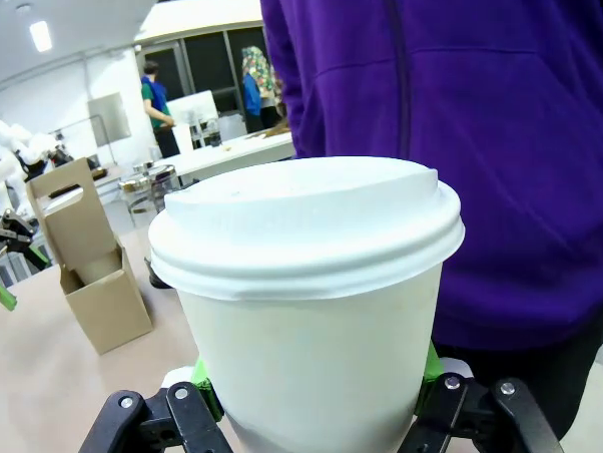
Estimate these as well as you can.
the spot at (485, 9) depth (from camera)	17.6 centimeters.
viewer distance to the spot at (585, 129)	17.7 centimeters.
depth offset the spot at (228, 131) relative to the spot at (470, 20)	469.9 centimeters.
